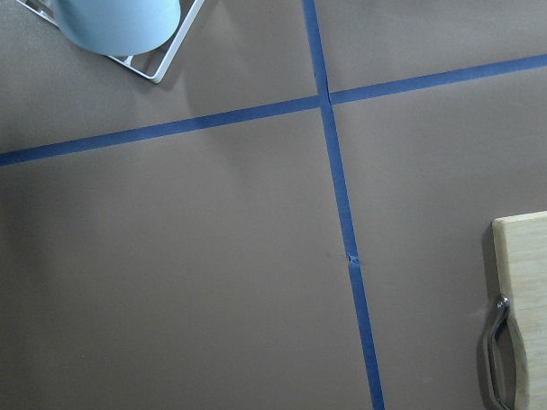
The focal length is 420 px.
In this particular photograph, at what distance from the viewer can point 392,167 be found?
1.117ft

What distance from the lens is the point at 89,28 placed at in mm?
229

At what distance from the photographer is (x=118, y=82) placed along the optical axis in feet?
1.114

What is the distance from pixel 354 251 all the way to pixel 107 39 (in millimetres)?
232

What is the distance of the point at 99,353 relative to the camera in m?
0.345

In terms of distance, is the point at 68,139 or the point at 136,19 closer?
the point at 136,19

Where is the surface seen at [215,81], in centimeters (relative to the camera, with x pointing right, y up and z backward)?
(-4.6, 10.0, -34.0)

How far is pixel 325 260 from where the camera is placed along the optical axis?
34.2cm

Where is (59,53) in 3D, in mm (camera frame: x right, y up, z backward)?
(-173, 123, -339)

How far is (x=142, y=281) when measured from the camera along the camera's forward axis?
1.126ft

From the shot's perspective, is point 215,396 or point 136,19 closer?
point 136,19

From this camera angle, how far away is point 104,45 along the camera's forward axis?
0.237m

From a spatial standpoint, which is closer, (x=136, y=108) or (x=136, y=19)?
(x=136, y=19)

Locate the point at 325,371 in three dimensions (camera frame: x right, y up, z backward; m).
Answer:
(0.043, -0.138, -0.344)

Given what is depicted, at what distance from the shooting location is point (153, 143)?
1.118 feet

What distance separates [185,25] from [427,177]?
0.229 meters

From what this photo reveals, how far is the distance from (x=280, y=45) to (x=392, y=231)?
0.574 feet

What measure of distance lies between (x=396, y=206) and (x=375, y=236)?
3.0 cm

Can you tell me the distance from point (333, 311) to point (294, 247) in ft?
0.203

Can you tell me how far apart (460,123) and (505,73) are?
5.3cm

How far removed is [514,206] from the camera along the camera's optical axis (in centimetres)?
34.0
